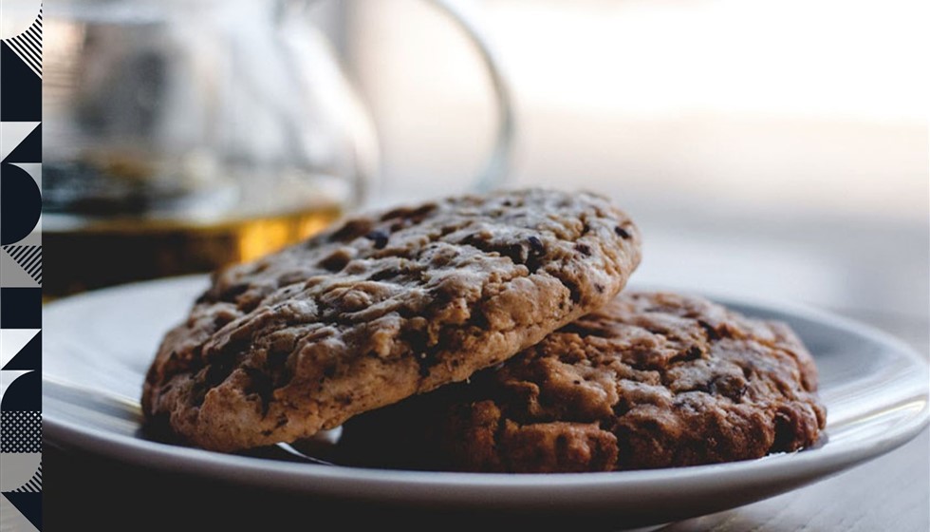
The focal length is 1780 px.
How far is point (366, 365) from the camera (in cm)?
26.7
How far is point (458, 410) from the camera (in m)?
0.28
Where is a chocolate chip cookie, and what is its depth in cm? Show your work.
Location: (381, 314)
Edge pixels: (142, 398), (632, 223)
Size in the image = √((632 − 142)² + (398 − 223)²) = 520 px
True size ≈ 8.3 cm
Depth = focal length × true size / size in the image = 1780 × 8.3 / 520 = 28.4 cm
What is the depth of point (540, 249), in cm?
28.8
